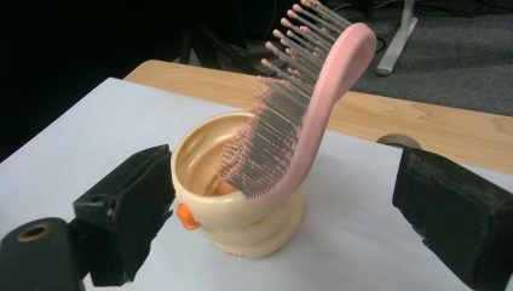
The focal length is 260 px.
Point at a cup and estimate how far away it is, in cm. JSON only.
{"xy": [248, 229], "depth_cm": 19.2}
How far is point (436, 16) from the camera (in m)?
1.45
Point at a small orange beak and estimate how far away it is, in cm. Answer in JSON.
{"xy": [184, 215], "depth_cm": 17.8}
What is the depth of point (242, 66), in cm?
143.5
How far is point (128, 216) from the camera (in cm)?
6.7
